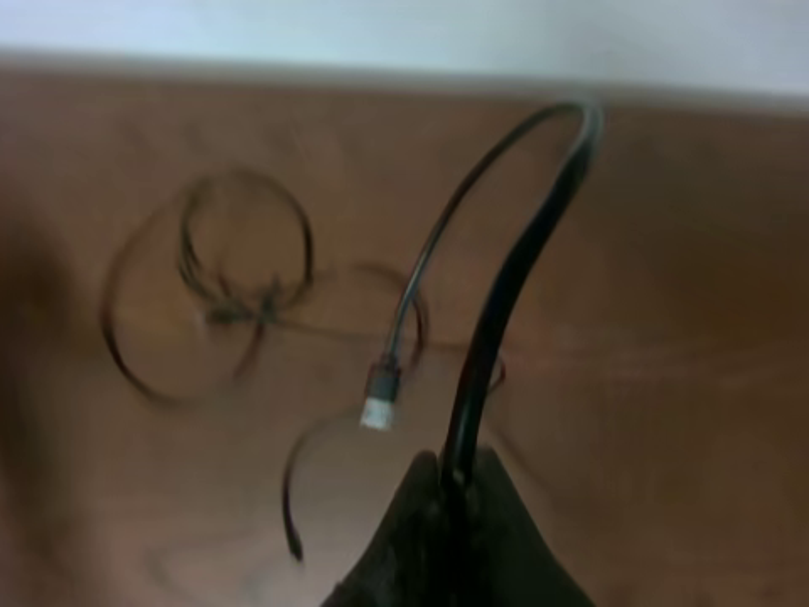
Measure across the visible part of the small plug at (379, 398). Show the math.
Real span ~ 7.3 cm
Edges: (374, 429), (388, 356)
Span in the image = sqrt((388 - 374)**2 + (429 - 356)**2) = 74 px
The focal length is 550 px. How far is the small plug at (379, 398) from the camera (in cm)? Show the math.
Depth = focal length * real span / span in the image = 550 * 7.3 / 74 = 54.3 cm
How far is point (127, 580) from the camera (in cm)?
50.9
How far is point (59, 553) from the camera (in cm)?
52.1
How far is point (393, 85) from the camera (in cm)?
66.5
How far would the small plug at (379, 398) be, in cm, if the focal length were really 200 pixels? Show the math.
Depth = focal length * real span / span in the image = 200 * 7.3 / 74 = 19.7 cm
